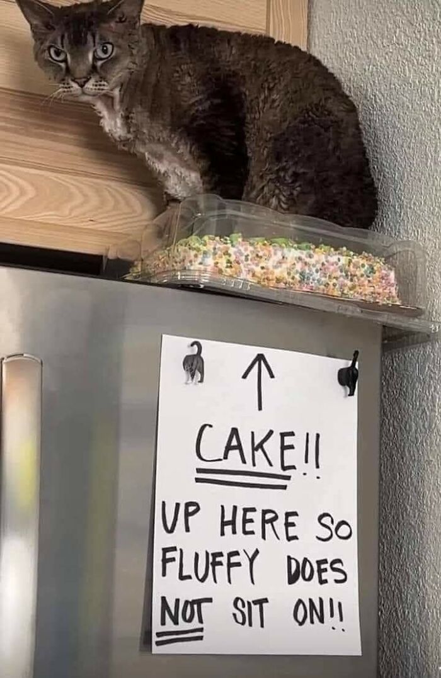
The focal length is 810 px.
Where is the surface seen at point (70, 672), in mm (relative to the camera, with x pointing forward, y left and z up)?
(692, 128, -286)

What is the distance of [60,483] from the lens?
27.8 inches

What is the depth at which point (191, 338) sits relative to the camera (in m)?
0.80

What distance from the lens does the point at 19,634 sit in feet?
2.13

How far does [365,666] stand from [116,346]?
0.43 meters

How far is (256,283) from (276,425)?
0.49 feet

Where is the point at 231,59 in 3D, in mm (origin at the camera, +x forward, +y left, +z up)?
(1104, -15, 383)

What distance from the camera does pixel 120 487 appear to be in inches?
29.0

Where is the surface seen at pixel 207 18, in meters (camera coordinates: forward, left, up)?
(1.22, 0.02, 0.49)

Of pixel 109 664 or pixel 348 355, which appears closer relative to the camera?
pixel 109 664

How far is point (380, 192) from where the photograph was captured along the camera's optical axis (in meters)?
1.05

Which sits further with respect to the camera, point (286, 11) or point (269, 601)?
point (286, 11)

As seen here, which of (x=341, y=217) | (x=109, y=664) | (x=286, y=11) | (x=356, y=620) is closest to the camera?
(x=109, y=664)

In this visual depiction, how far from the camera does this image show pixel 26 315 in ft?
2.36

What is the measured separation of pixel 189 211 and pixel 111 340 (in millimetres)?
215

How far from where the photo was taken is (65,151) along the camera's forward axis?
1119 mm

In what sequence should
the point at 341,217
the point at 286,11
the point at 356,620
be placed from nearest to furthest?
the point at 356,620 < the point at 341,217 < the point at 286,11

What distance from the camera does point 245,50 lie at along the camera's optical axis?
3.65 feet

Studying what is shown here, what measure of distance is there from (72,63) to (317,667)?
2.55ft

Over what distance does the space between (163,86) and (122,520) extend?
2.03 ft

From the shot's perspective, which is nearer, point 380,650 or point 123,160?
point 380,650

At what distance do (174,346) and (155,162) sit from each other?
1.33ft

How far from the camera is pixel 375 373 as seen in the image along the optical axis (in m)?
0.91
